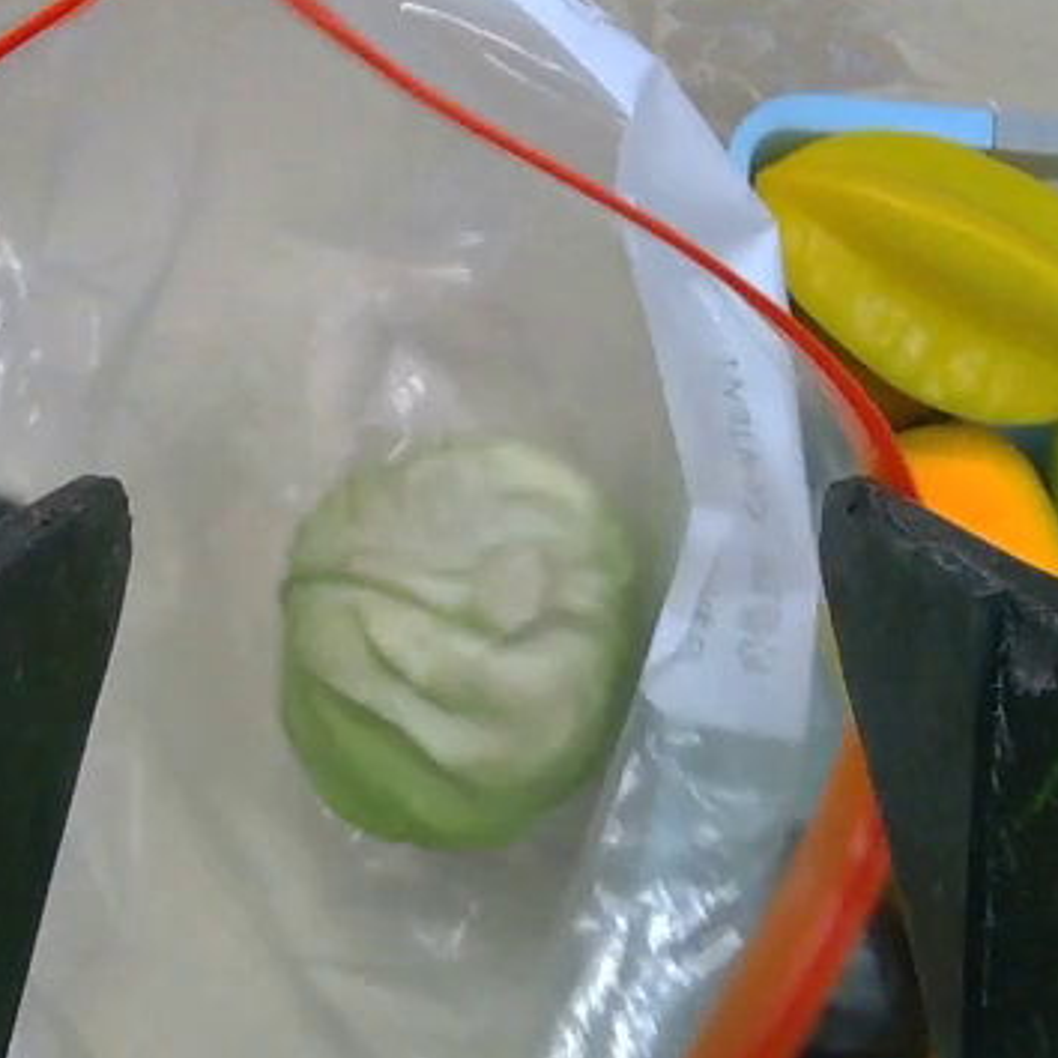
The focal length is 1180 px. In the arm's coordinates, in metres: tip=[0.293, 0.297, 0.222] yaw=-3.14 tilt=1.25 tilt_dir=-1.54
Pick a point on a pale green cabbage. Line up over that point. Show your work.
Pale green cabbage: pixel (464, 617)
Where the gripper would land: (525, 637)
Offset right in the picture ≈ -0.013 m
Offset up in the picture ≈ 0.005 m
Picture right, in the arm's axes = (cos(yaw), sin(yaw)) = (cos(-3.14), sin(-3.14)) = (-1.000, -0.002)
Picture up, in the arm's axes = (-sin(yaw), cos(yaw)) = (0.002, -1.000)
Move = offset right × picture right + offset up × picture up = -0.013 × (-1.000, -0.002) + 0.005 × (0.002, -1.000) = (0.013, -0.005) m
Goal = tip + move = (0.293, 0.297) + (0.013, -0.005) = (0.306, 0.292) m
Distance to move = √(0.013² + (-0.005)²) = 0.014 m
Lined up to begin with (within 0.02 m)? 0.014 < 0.02, so yes
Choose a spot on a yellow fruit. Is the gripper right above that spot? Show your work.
Yellow fruit: pixel (975, 288)
Where the gripper would land: (525, 637)
Offset right in the picture ≈ 0.106 m
Offset up in the picture ≈ 0.079 m
Picture right, in the arm's axes = (cos(yaw), sin(yaw)) = (cos(-3.14), sin(-3.14)) = (-1.000, -0.002)
Picture up, in the arm's axes = (-sin(yaw), cos(yaw)) = (0.002, -1.000)
Move = offset right × picture right + offset up × picture up = 0.106 × (-1.000, -0.002) + 0.079 × (0.002, -1.000) = (-0.106, -0.079) m
Goal = tip + move = (0.293, 0.297) + (-0.106, -0.079) = (0.187, 0.218) m
Distance to move = √((-0.106)² + (-0.079)²) = 0.132 m
Lined up (within 0.02 m)? 0.132 ≥ 0.02, so no
